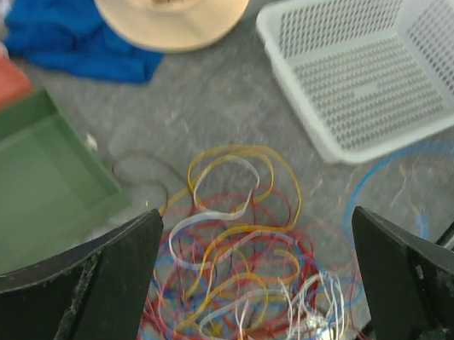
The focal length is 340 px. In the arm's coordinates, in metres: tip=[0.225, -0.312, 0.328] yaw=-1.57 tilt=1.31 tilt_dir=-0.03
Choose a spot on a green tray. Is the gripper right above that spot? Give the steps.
Green tray: pixel (49, 192)
Where the gripper would land: (227, 289)
Offset right in the picture ≈ -0.241 m
Offset up in the picture ≈ 0.118 m
Picture right, in the arm's axes = (cos(yaw), sin(yaw)) = (cos(-1.57), sin(-1.57)) = (0.001, -1.000)
Picture up, in the arm's axes = (-sin(yaw), cos(yaw)) = (1.000, 0.001)
Move = offset right · picture right + offset up · picture up = -0.241 · (0.001, -1.000) + 0.118 · (1.000, 0.001) = (0.118, 0.241) m
Goal = tip + move = (0.225, -0.312) + (0.118, 0.241) = (0.343, -0.071) m
Distance to move = √(0.118² + 0.241²) = 0.268 m
Lined up (within 0.02 m)? 0.268 ≥ 0.02, so no
